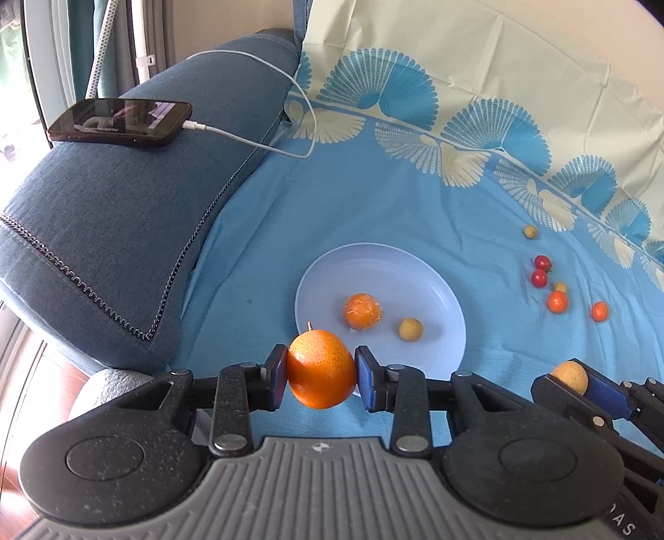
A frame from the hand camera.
The segment joining the orange citrus fruit at (321, 368) and the spot at (562, 344) has a length of 44.5 cm.
Comparing the blue cloth at (374, 199) and the orange citrus fruit at (321, 368), the more distant object is the blue cloth.
Depth comparison of the phone at (120, 122) and the pale blue plate at (415, 265): the farther is the pale blue plate.
The blue sofa armrest at (104, 215) is at a depth of 19.8 cm.
Between the small orange mandarin at (362, 311) and the spot at (345, 247), the object deeper in the scene is the spot at (345, 247).
